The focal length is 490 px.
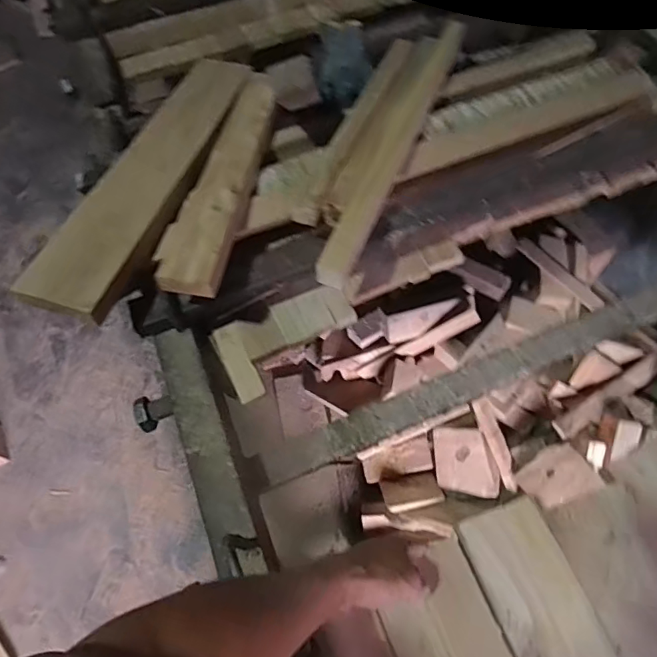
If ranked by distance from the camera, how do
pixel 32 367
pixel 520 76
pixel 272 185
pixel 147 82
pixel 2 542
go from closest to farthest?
1. pixel 272 185
2. pixel 520 76
3. pixel 147 82
4. pixel 2 542
5. pixel 32 367

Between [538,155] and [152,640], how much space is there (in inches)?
29.54

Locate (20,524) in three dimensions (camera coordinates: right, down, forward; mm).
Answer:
(-836, 531, 1343)

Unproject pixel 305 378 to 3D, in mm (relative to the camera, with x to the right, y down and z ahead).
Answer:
(-69, 150, 1476)

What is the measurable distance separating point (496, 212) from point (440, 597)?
564 mm

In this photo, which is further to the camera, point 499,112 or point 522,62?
point 522,62

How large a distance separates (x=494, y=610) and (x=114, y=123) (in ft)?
2.949

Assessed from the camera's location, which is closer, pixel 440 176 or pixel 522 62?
pixel 440 176

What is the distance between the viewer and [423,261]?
0.780 meters

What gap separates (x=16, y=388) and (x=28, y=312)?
25.7cm

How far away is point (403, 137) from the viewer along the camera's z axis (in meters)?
0.722

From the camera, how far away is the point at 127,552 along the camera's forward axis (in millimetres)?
1285

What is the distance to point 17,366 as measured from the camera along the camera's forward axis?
1546 millimetres

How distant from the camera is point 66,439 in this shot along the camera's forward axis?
142.8cm

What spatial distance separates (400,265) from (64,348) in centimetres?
125.3

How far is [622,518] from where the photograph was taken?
1.925 ft

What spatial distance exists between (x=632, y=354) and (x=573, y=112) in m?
0.743

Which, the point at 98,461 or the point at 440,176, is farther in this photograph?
the point at 98,461

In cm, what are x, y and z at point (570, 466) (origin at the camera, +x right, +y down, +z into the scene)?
(55.9, 32.0, 114.5)

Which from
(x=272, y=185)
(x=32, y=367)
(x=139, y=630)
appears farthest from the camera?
(x=32, y=367)

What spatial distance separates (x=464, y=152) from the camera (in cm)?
74.2

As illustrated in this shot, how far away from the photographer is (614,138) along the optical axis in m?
0.820

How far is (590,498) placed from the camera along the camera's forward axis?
598mm
